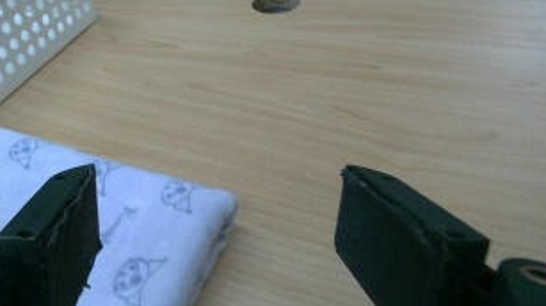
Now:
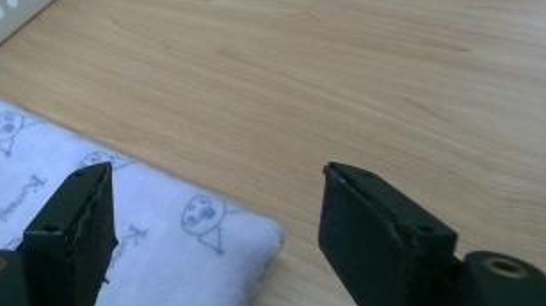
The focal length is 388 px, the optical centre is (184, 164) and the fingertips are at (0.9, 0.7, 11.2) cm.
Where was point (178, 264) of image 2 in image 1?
[160, 225]
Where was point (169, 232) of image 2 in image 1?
[153, 206]
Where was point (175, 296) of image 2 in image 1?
[158, 245]
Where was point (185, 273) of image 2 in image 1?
[165, 229]
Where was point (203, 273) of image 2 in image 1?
[178, 226]
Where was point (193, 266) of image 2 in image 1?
[171, 224]
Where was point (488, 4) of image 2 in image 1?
[394, 33]
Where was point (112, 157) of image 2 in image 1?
[107, 162]
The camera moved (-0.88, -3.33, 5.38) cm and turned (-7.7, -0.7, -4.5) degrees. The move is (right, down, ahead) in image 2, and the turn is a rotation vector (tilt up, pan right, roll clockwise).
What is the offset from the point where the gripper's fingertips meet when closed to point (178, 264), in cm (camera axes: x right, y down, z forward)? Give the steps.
Same point in image 1: (160, 225)
Lens distortion: small
Without the rotation = (160, 225) rotated by (7.7, 0.7, 4.5) degrees = (162, 171)
Disparity in y = 171 - 264 = -93 px
Pixels from centre = 171 - 164 = 7 px
Depth = (focal length * move down - pixels from centre * move ahead) / disparity = (388 * (-3.33) - 7 * 5.38) / (-93) = (-1292.04 - 37.66) / (-93) = -1329.7 / (-93) = 14.3 cm
Right of the camera = (x - centre x) * depth / focal length = (178 - 184) * 14.3 / 388 = -0.2 cm
Down from the camera = (y - centre y) * depth / focal length = (264 - 164) * 14.3 / 388 = 3.7 cm
From the fingertips = (right, down, depth) - fingertips = (-0.2, 3.7, 14.3) - (0.9, 0.7, 11.2) = (-1.1, 3.0, 3.1) cm
Would the fingertips close on that exact spot? no
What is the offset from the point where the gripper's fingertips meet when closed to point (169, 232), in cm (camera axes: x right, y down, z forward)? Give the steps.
Same point in image 1: (153, 206)
Lens distortion: small
Without the rotation = (153, 206) rotated by (7.7, 0.7, 4.5) degrees = (157, 151)
Disparity in y = 151 - 232 = -81 px
Pixels from centre = 151 - 164 = -13 px
Depth = (focal length * move down - pixels from centre * move ahead) / disparity = (388 * (-3.33) - (-13) * 5.38) / (-81) = (-1292.04 - (-69.94)) / (-81) = -1222.1 / (-81) = 15.1 cm
Right of the camera = (x - centre x) * depth / focal length = (169 - 184) * 15.1 / 388 = -0.6 cm
Down from the camera = (y - centre y) * depth / focal length = (232 - 164) * 15.1 / 388 = 2.6 cm
From the fingertips = (right, down, depth) - fingertips = (-0.6, 2.6, 15.1) - (0.9, 0.7, 11.2) = (-1.5, 1.9, 3.9) cm
Would the fingertips close on that exact spot? no
